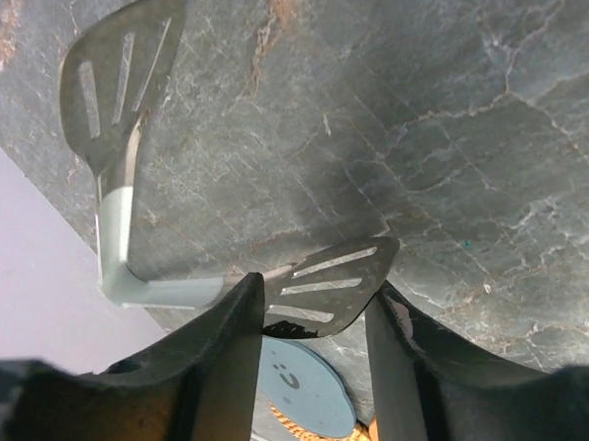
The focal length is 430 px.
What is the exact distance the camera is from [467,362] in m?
0.071

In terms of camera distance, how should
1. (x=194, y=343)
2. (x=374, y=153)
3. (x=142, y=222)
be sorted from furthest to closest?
(x=142, y=222), (x=374, y=153), (x=194, y=343)

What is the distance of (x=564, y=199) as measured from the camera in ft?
0.329

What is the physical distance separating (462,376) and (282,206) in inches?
4.40

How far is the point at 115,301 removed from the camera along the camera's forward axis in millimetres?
302

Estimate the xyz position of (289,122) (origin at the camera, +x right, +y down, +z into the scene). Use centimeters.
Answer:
(-0.1, -3.1, 13.5)

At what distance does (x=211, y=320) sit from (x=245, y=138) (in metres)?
0.073

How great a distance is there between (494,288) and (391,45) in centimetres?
8.0

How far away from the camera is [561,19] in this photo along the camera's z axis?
3.09 inches

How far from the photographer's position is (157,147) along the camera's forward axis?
7.32 inches

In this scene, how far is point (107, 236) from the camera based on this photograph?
0.271m

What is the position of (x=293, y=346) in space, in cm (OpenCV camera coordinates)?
(0.0, 7.0, 23.7)

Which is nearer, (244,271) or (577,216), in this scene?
(577,216)

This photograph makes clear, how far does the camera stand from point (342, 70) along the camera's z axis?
113 mm

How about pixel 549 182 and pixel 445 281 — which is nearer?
pixel 549 182

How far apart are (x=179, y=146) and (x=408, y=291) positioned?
0.351 feet

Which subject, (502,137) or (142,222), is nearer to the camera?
(502,137)

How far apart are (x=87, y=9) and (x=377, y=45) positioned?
11.0cm

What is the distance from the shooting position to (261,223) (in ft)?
0.590

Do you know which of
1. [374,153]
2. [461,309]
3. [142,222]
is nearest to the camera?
[374,153]

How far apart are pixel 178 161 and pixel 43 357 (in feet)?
0.966

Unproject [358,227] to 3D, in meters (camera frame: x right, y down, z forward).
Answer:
(0.022, 0.003, 0.148)

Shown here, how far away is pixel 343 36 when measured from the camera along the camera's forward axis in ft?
0.348
